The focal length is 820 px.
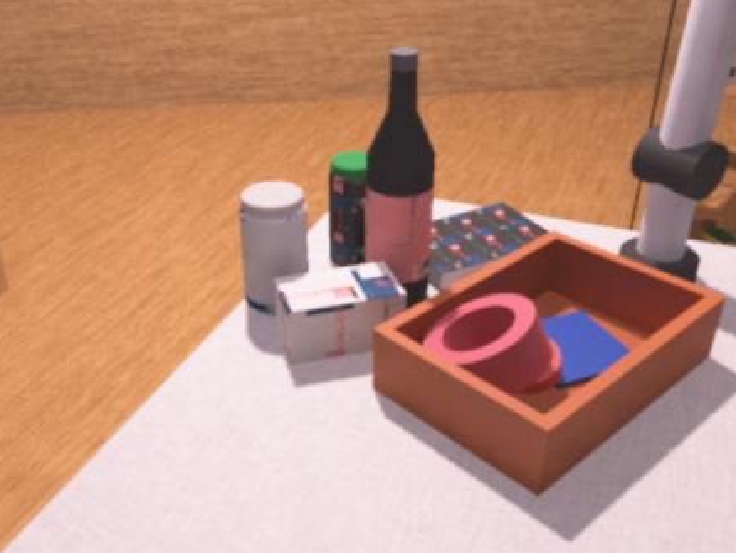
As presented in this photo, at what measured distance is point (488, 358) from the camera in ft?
2.54

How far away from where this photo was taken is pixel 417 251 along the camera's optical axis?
94.8cm

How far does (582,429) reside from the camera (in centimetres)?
75.0

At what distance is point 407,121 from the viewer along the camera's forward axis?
88.1 cm

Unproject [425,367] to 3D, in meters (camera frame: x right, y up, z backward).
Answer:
(0.053, -0.085, -0.784)

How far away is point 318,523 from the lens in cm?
70.1

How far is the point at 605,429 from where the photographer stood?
79.0 centimetres

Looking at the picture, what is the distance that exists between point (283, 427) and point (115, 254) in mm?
1959

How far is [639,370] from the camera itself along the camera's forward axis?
0.79 m

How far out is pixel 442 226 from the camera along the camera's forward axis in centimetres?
111.5

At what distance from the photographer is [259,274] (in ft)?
3.08

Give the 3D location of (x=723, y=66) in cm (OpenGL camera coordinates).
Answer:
(36.8, 22.1, -90.8)

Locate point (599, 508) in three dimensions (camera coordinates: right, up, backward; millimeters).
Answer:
(193, -196, -731)

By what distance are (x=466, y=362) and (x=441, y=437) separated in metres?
0.08

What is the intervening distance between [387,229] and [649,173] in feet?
1.01

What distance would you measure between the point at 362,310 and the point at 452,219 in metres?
0.30
